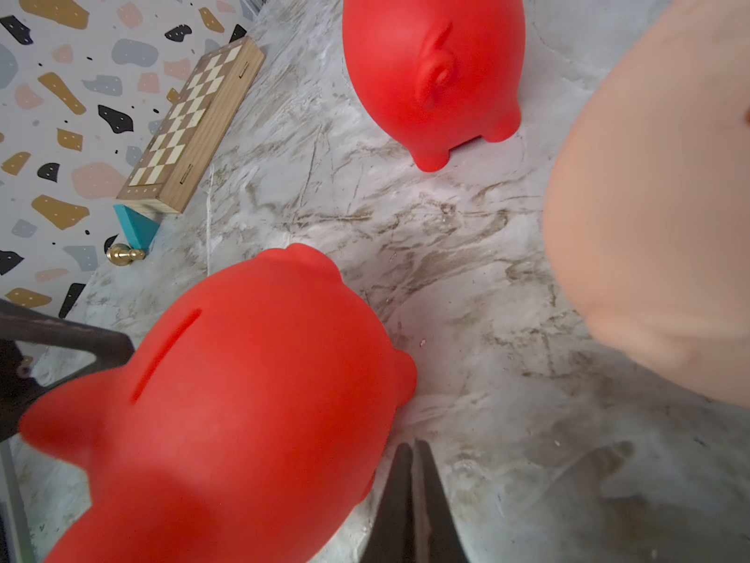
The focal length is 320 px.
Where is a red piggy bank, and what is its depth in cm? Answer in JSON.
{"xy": [433, 55], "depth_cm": 14.0}
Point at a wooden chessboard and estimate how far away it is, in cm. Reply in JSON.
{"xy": [171, 167], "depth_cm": 36.4}
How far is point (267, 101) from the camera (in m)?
0.386
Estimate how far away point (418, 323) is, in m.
0.180
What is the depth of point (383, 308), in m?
0.195
